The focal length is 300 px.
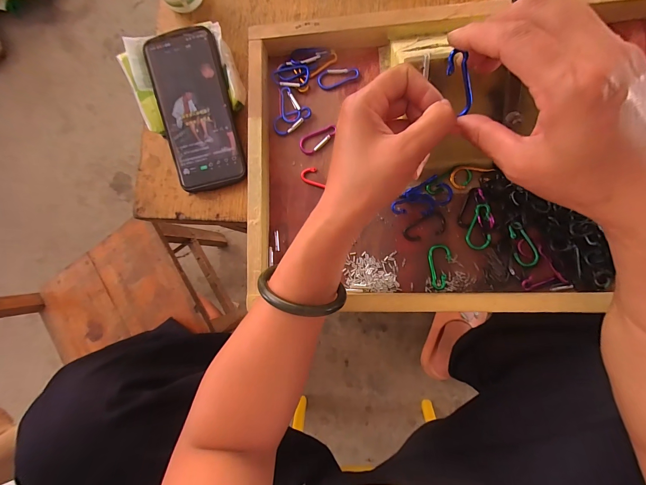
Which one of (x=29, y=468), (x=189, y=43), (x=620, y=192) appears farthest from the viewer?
(x=189, y=43)

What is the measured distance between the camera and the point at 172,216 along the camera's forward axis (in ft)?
1.16

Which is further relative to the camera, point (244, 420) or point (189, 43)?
point (189, 43)

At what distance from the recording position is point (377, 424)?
0.78 metres

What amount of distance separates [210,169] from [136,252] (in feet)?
1.13

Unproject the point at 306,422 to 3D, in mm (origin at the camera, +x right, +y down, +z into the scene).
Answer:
(-44, 483, 800)

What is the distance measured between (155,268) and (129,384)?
0.32 meters

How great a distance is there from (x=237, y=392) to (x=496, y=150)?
9.57 inches

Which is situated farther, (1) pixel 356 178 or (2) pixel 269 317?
(2) pixel 269 317

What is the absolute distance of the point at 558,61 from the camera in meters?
0.15

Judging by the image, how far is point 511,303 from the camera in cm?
26.2

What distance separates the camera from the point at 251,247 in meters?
0.29

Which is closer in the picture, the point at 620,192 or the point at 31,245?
the point at 620,192

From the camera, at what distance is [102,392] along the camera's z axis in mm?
262

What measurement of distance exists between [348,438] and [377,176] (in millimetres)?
815

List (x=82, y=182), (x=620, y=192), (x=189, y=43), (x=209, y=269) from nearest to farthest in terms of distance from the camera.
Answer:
(x=620, y=192), (x=189, y=43), (x=209, y=269), (x=82, y=182)

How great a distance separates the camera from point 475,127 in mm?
198

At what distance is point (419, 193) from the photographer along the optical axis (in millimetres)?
307

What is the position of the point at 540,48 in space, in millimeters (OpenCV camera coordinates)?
(111, -99, 151)

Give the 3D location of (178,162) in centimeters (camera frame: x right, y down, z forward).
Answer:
(-16.5, -9.2, 34.1)

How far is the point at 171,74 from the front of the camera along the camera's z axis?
33.1cm

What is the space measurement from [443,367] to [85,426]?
64.1 cm

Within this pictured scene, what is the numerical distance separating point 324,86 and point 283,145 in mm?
80
